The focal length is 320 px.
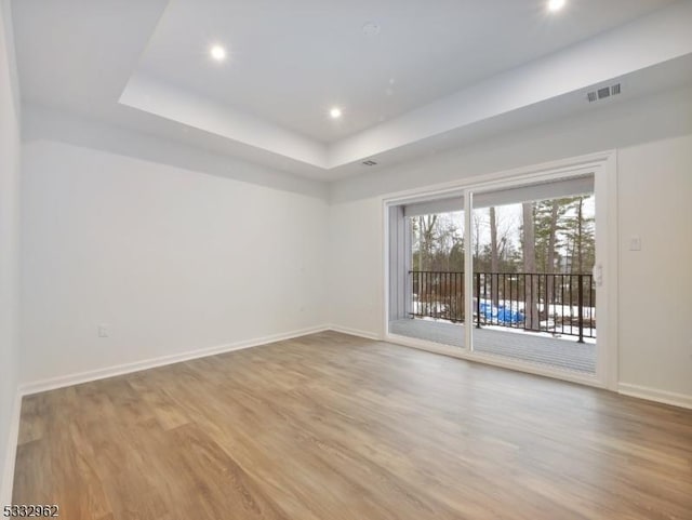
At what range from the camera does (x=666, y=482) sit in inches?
62.8

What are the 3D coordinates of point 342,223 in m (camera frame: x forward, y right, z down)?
(5.17, -0.06, -0.60)

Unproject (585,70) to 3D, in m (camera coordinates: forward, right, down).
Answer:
(2.46, 1.87, -1.47)

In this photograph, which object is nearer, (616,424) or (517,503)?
(517,503)

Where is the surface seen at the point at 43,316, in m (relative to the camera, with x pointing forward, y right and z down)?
(2.77, -2.65, 0.49)

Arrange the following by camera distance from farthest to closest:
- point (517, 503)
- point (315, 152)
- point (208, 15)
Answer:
point (315, 152)
point (208, 15)
point (517, 503)

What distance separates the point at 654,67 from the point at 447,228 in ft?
11.6

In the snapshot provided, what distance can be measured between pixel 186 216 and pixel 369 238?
8.09ft

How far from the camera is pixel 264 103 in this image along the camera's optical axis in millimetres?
3375

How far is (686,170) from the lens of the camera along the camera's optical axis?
96.4 inches

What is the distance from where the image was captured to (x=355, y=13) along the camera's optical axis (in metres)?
2.17

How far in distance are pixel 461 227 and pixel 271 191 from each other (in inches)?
120

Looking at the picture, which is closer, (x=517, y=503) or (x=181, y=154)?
(x=517, y=503)

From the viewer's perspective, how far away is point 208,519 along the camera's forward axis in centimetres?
138

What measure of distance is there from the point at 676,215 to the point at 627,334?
103 cm

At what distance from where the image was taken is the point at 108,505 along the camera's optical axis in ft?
4.80

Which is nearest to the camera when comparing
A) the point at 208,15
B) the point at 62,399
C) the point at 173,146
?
the point at 208,15

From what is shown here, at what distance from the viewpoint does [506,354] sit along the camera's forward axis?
152 inches

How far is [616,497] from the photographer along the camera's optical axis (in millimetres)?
1498

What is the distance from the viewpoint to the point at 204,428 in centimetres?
214

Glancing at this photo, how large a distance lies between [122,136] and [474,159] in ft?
12.4

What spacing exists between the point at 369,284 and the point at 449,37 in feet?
10.4

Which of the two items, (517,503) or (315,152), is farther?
(315,152)
